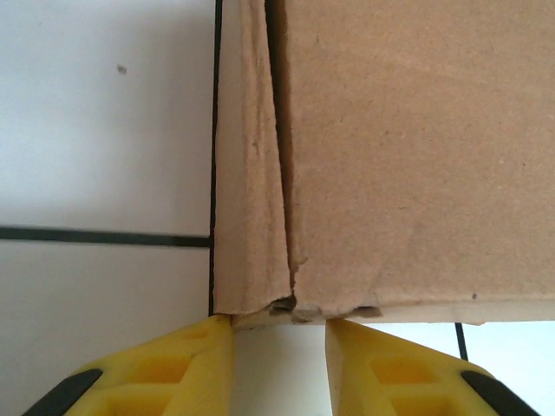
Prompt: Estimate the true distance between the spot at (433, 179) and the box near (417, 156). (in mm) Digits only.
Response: 6

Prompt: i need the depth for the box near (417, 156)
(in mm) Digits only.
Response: 80

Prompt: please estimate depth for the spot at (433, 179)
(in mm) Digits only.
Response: 79

